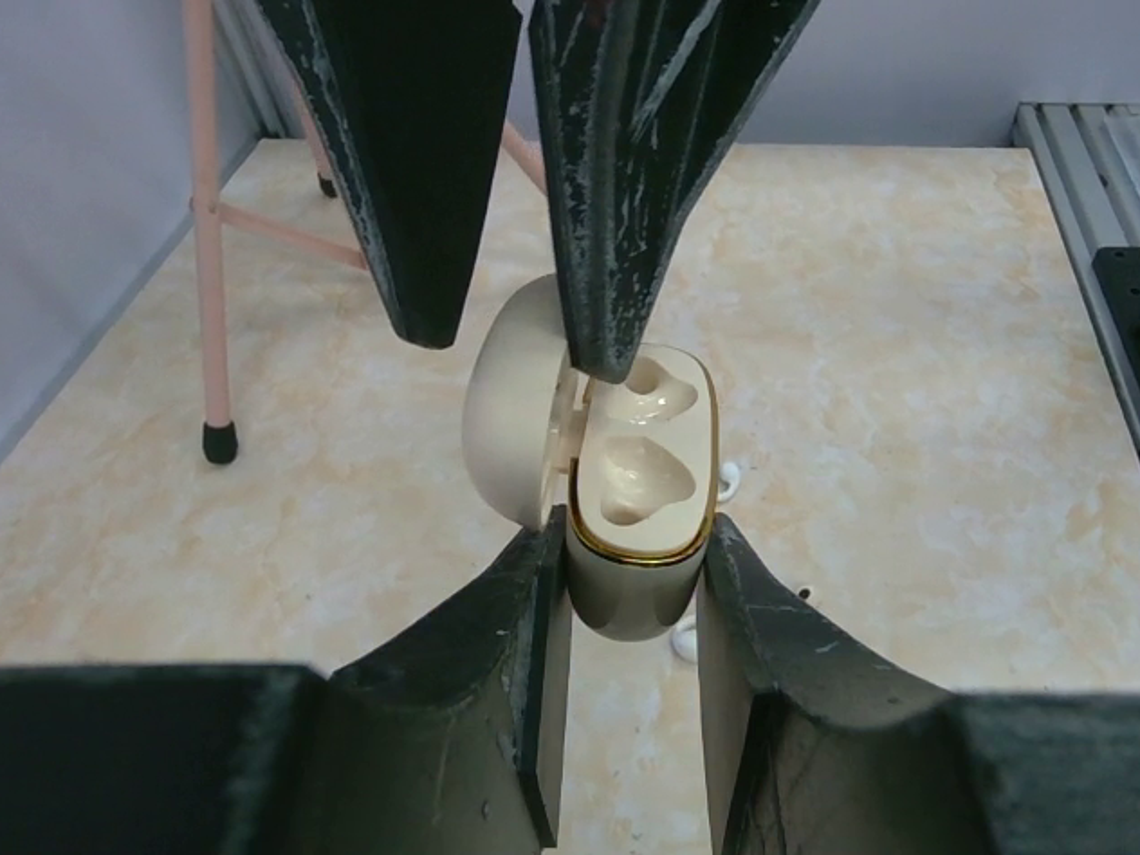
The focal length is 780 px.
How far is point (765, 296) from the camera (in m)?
0.557
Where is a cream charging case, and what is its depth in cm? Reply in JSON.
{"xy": [605, 441], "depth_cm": 11.8}
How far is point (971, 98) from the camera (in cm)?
69.5
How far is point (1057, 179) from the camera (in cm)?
62.4
